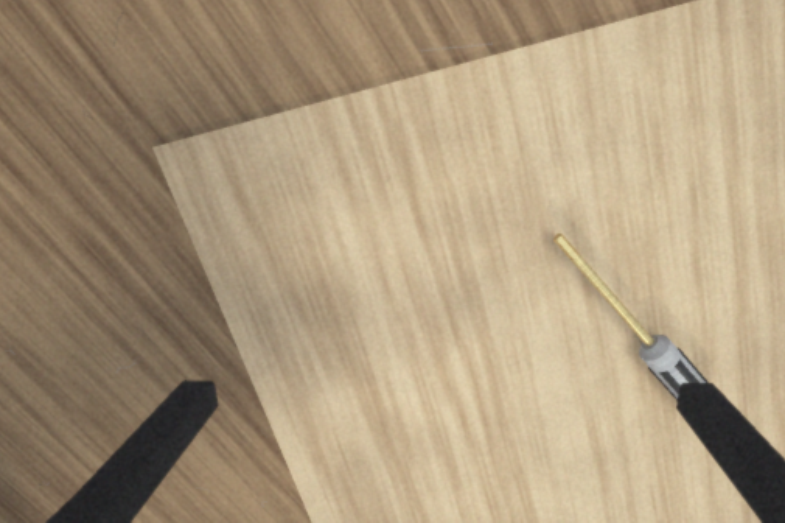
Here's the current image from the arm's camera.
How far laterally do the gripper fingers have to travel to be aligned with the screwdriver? Laterally, the screwdriver lies away from the gripper tips by 0.078 meters to the right.
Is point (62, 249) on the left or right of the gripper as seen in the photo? To line up with point (62, 249), the gripper must shift left.
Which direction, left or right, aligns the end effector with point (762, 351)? Aligning the TCP with point (762, 351) requires a shift to the right.
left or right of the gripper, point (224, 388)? With the gripper as reference, point (224, 388) sits to the left.
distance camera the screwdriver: The camera depth at the screwdriver is 0.174 meters.
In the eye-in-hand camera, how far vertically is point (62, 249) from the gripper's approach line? From the hand camera's perspective, point (62, 249) is offset from the gripper centerline by 0.010 meters up.
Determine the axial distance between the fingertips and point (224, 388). The axial distance from the jaws to point (224, 388) is 0.071 meters.
